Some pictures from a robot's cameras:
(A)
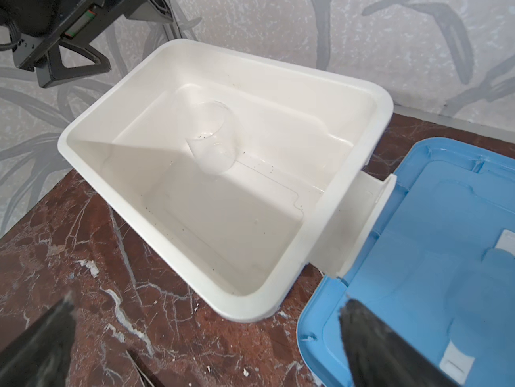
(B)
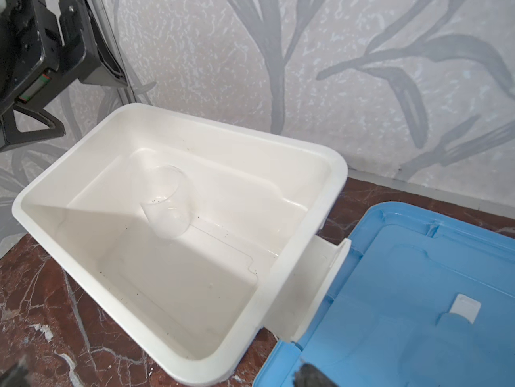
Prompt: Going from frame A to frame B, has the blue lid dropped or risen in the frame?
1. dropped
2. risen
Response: 1. dropped

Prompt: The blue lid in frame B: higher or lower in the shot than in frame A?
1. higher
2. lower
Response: 2. lower

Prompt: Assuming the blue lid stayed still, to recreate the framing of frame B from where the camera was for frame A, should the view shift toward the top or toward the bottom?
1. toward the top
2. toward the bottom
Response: 1. toward the top

